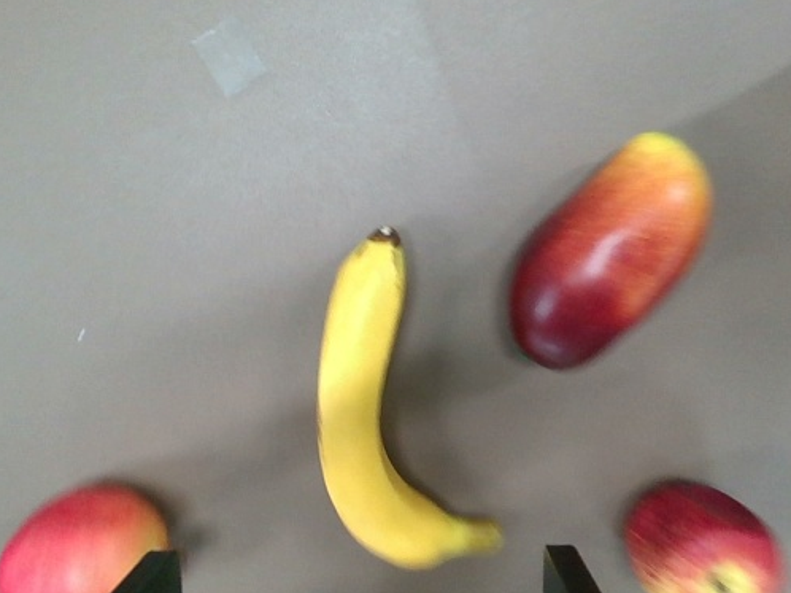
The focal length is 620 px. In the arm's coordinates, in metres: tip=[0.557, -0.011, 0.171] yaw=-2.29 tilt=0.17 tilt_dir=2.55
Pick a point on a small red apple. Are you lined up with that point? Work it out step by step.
Small red apple: pixel (70, 554)
Going straight down, the gripper lands at: (377, 377)
Error right in the image ≈ -0.149 m
Error up in the image ≈ -0.074 m
Image right, in the arm's axes = (cos(yaw), sin(yaw)) = (cos(-2.29), sin(-2.29)) = (-0.659, -0.752)
Image up, in the arm's axes = (-sin(yaw), cos(yaw)) = (0.752, -0.659)
Move = error right · image right + error up · image up = -0.149 · (-0.659, -0.752) + (-0.074) · (0.752, -0.659) = (0.043, 0.161) m
New position = tip + move = (0.557, -0.011) + (0.043, 0.161) = (0.600, 0.150) m
Distance to move = √(0.043² + 0.161²) = 0.167 m
Lined up (within 0.02 m)? 0.167 ≥ 0.02, so no
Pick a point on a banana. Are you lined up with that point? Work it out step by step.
Banana: pixel (397, 525)
Going straight down, the gripper lands at: (377, 377)
Error right in the image ≈ 0.007 m
Error up in the image ≈ -0.081 m
Image right, in the arm's axes = (cos(yaw), sin(yaw)) = (cos(-2.29), sin(-2.29)) = (-0.659, -0.752)
Image up, in the arm's axes = (-sin(yaw), cos(yaw)) = (0.752, -0.659)
Move = error right · image right + error up · image up = 0.007 · (-0.659, -0.752) + (-0.081) · (0.752, -0.659) = (-0.066, 0.048) m
New position = tip + move = (0.557, -0.011) + (-0.066, 0.048) = (0.491, 0.037) m
Distance to move = √((-0.066)² + 0.048²) = 0.082 m
Lined up (within 0.02 m)? 0.082 ≥ 0.02, so no
